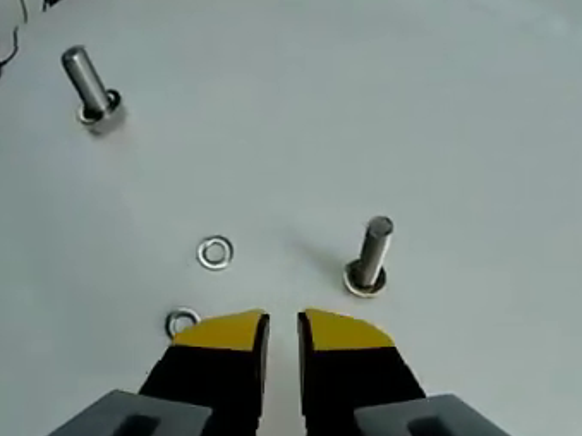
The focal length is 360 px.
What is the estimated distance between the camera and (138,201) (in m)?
0.20

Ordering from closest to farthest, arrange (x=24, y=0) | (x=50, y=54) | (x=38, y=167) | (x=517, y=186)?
(x=517, y=186) → (x=38, y=167) → (x=50, y=54) → (x=24, y=0)

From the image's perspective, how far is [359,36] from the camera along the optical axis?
0.27 metres

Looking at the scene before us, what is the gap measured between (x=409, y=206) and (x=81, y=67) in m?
0.22

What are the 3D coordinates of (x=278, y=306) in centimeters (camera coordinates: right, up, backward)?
(-0.5, -4.3, -17.0)

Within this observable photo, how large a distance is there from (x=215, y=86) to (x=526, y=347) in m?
0.26

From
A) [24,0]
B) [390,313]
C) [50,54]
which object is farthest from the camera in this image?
[24,0]

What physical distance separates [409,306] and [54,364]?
0.610 feet

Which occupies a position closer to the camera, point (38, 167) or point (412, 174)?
point (412, 174)

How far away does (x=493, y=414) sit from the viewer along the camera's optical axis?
0.13m

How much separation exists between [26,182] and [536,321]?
33.9 centimetres

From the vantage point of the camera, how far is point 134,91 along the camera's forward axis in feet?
0.85

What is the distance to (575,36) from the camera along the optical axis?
267 millimetres

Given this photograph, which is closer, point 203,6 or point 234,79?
point 234,79

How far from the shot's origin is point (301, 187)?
0.664 ft

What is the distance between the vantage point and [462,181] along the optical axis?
0.642ft

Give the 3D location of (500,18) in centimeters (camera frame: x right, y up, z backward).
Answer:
(22.0, 19.2, -28.4)

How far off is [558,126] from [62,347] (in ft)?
1.15

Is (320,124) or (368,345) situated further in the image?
(320,124)

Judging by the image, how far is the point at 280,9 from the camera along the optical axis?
304mm

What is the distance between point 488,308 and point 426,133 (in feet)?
0.38

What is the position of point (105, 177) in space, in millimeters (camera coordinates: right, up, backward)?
(-122, 23, -217)

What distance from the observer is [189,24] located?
1.002 ft
